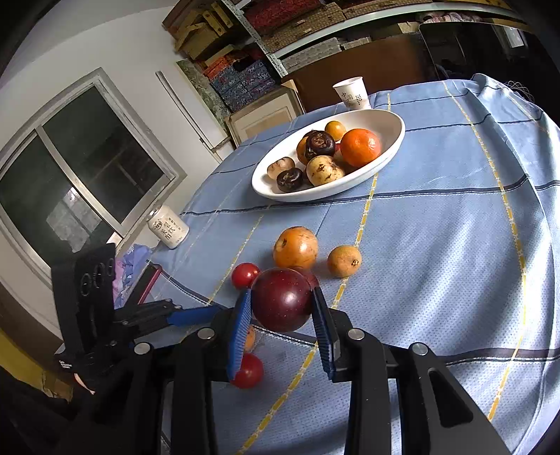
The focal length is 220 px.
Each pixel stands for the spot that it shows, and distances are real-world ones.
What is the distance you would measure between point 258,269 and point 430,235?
173mm

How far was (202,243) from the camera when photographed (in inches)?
14.70

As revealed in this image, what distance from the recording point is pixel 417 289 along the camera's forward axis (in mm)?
134

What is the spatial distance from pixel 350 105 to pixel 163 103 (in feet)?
4.717

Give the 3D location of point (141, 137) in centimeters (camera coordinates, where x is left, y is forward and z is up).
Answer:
(97.3, 121.0, 64.4)

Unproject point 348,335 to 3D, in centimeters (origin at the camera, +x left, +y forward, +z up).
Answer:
(-2.7, 7.5, -4.2)

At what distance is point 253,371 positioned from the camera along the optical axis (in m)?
0.136

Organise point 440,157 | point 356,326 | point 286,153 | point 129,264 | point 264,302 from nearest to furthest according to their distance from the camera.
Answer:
point 264,302
point 356,326
point 440,157
point 286,153
point 129,264

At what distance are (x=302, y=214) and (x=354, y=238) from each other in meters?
0.087

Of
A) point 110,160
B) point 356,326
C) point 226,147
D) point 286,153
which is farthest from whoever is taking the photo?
point 226,147

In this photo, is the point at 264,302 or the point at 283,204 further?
the point at 283,204

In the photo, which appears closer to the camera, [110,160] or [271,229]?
[271,229]

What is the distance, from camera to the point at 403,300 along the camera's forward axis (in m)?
0.135

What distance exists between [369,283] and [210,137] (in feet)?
5.521

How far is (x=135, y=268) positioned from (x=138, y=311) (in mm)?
628

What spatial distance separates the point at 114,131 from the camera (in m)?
1.068

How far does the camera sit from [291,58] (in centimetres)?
108.2

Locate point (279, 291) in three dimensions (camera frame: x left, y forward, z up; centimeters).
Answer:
(0.0, 11.1, -3.3)

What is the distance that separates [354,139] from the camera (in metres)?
0.211

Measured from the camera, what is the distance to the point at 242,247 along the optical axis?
29.6 centimetres

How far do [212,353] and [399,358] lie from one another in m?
0.072

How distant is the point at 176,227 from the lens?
1.388 feet

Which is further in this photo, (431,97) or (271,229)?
(431,97)
